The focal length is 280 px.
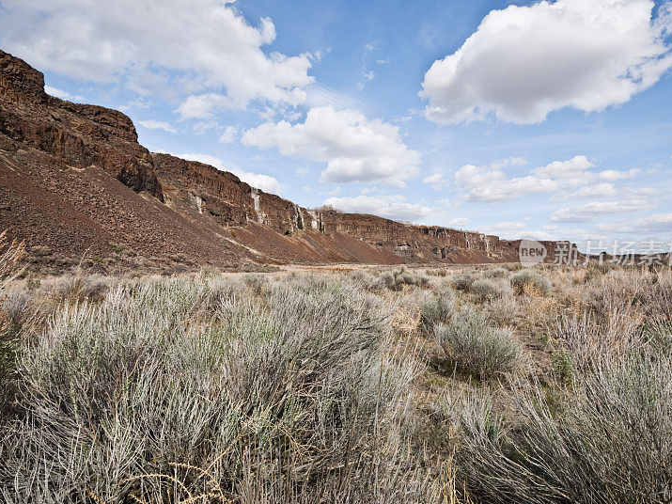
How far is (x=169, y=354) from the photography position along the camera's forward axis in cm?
198

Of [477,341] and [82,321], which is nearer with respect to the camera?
[82,321]

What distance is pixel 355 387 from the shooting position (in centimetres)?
181

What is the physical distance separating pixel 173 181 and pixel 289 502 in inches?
1961

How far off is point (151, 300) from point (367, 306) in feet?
9.12

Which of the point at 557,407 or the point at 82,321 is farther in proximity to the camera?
the point at 82,321

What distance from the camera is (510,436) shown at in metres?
2.04

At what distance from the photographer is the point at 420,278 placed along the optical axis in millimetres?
11344

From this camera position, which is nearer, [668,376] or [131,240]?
[668,376]

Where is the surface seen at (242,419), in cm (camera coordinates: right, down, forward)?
(-46, 83, 142)

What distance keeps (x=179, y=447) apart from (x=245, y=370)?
47 centimetres

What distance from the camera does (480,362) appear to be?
350 cm

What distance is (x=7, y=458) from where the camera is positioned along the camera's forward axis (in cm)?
155

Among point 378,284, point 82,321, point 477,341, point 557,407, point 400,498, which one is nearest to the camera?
point 400,498

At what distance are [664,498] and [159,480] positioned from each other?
2082 millimetres

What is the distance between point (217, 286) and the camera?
6.22 metres

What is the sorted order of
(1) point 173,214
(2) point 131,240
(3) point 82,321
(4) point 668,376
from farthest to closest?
(1) point 173,214
(2) point 131,240
(3) point 82,321
(4) point 668,376

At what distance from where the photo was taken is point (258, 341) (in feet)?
6.19

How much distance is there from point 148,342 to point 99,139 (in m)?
41.8

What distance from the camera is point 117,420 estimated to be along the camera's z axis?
1344mm

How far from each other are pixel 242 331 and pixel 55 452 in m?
0.96

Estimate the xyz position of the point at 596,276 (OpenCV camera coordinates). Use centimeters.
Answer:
(782, 75, 804)

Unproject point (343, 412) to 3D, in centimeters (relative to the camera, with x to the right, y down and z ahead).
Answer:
(5, 93, 165)
